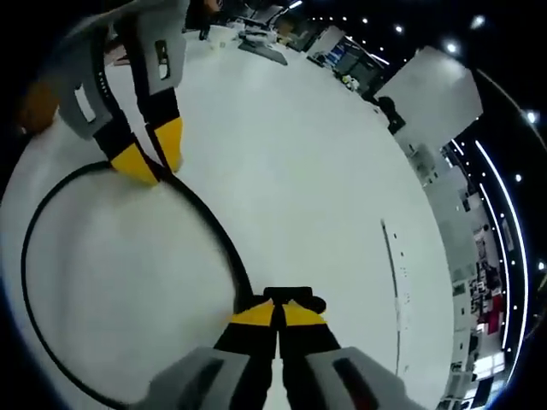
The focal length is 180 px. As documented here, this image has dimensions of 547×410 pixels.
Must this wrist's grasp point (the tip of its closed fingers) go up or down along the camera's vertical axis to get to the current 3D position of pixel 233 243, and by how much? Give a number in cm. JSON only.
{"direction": "up", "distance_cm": 3.5}

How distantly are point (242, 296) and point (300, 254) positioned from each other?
6.5cm

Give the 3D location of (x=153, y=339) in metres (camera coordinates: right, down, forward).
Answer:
(-0.078, 0.078, 0.074)

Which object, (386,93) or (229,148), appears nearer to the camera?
(229,148)

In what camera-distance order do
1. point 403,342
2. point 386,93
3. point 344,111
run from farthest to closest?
point 386,93 → point 344,111 → point 403,342

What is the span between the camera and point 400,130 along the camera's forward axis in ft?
6.446

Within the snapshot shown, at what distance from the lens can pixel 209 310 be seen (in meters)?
0.103

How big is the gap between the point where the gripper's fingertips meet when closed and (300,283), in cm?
1.8

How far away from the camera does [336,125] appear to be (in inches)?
13.83

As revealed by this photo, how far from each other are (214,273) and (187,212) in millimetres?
50

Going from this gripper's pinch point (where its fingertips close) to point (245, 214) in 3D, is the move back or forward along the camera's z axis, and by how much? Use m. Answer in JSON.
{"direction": "forward", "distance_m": 0.020}

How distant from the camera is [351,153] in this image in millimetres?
316

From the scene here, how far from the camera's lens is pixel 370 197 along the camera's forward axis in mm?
269

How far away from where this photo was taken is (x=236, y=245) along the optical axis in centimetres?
13.2

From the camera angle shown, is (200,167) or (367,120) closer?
(200,167)

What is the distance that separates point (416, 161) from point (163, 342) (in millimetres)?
2739

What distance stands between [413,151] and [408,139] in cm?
20.9

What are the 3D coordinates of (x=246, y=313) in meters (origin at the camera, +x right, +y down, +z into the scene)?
(-0.016, 0.053, 0.087)

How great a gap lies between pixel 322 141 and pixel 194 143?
0.677 ft

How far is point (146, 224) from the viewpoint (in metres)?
0.105

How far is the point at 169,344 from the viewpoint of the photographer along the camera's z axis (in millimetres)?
78

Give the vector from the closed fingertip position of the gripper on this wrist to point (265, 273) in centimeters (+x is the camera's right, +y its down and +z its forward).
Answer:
(-1.9, -1.2, 0.6)

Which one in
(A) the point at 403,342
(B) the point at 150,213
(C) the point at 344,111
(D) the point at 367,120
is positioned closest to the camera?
(B) the point at 150,213

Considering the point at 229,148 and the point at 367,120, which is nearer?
the point at 229,148

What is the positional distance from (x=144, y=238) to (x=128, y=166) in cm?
5.1

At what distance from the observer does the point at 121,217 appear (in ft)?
0.314

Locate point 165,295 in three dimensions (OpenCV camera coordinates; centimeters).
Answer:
(-7.2, 5.1, 9.2)
